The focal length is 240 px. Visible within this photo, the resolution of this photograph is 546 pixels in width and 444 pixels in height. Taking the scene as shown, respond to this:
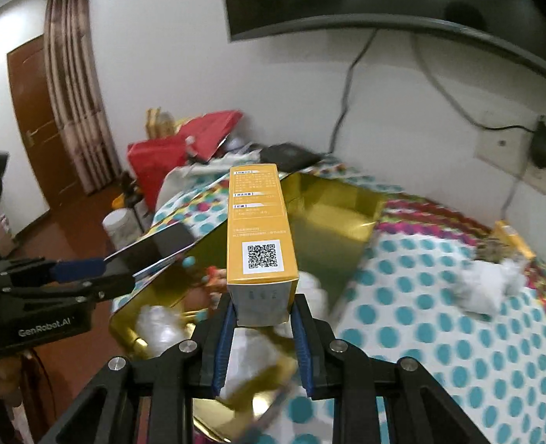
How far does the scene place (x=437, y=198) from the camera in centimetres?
38.9

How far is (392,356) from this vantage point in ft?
0.592

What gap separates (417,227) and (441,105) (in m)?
0.226

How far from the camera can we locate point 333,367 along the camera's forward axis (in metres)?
0.069

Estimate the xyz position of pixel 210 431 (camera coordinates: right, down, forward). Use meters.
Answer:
(-0.049, 0.168, 0.133)

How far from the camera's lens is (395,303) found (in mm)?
230

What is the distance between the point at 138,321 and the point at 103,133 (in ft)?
8.654

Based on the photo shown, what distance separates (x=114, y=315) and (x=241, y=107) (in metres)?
0.637

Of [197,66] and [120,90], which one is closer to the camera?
[197,66]

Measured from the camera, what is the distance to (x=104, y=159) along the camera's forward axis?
203.7cm

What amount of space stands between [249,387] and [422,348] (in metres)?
0.172

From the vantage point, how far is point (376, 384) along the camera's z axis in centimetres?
6.0

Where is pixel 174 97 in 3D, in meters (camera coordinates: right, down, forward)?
(-0.407, -0.538, 0.857)

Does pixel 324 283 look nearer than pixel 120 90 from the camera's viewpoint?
Yes

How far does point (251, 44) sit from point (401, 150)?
45.2 centimetres

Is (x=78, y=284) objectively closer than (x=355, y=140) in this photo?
Yes

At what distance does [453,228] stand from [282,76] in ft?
1.609

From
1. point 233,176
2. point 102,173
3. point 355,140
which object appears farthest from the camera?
point 102,173

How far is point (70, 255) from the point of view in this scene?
1.261 meters

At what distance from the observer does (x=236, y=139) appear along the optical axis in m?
0.649

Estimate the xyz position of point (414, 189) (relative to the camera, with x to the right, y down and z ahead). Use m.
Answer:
(0.285, -0.071, 0.421)

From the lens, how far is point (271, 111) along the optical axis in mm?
584

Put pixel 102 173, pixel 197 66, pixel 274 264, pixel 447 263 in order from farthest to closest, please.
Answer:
1. pixel 102 173
2. pixel 197 66
3. pixel 447 263
4. pixel 274 264
